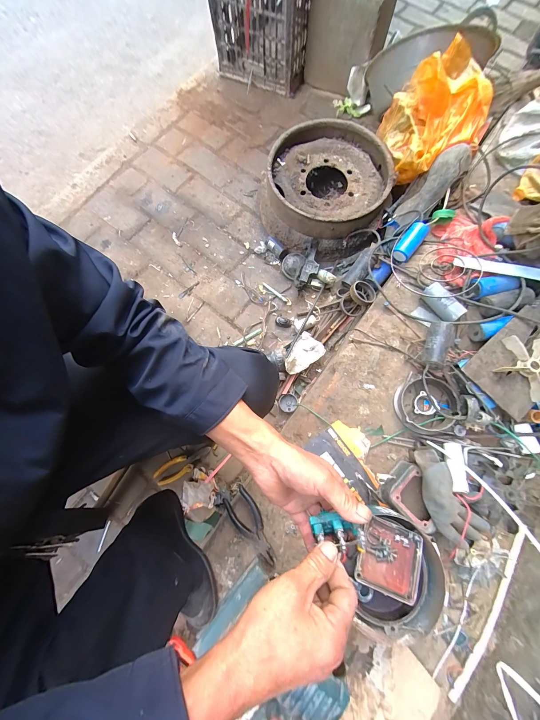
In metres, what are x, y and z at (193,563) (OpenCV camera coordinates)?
(-0.153, 0.408, 0.526)

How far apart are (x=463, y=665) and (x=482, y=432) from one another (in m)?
0.445

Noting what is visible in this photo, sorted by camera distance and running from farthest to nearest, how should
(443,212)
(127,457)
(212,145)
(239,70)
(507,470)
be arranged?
(239,70), (212,145), (443,212), (507,470), (127,457)

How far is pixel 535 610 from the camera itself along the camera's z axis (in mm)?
472

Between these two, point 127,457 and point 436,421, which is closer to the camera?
point 127,457

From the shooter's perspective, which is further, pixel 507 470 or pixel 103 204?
pixel 103 204

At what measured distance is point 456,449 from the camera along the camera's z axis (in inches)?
22.61

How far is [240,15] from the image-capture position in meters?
1.126

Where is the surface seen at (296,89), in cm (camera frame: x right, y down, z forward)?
(12.6, -129.5, 125.6)

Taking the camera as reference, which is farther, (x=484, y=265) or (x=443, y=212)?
(x=443, y=212)

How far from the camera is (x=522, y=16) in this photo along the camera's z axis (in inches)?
45.94

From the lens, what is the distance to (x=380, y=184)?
87.3 centimetres

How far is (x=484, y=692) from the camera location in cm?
46.9

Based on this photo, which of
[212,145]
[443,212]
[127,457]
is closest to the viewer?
[127,457]

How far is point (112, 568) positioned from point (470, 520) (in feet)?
2.150

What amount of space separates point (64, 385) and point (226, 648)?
254mm

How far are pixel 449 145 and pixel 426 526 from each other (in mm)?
979

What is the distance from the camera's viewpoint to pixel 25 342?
0.661 ft

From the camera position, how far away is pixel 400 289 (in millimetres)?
714

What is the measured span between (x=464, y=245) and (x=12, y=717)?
106.7cm

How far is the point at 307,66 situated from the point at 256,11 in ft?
0.984

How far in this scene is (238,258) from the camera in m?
0.957

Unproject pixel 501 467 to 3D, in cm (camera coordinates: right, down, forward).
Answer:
(51.1, 23.7, 58.0)
